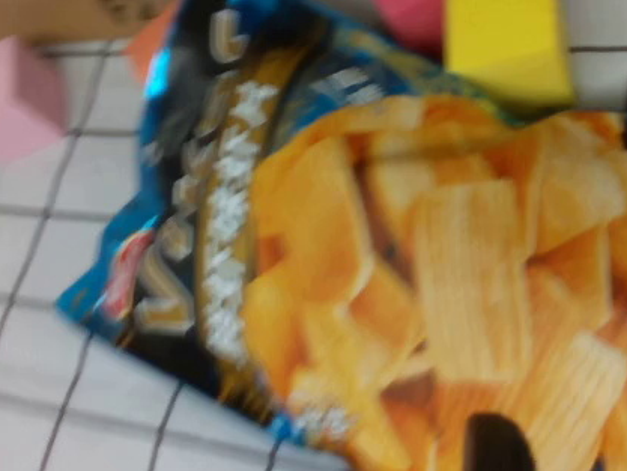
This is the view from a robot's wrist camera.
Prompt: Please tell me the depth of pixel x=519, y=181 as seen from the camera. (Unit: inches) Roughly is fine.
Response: 10 in

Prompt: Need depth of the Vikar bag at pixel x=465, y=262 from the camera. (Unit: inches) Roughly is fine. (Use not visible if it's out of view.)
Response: 10 in

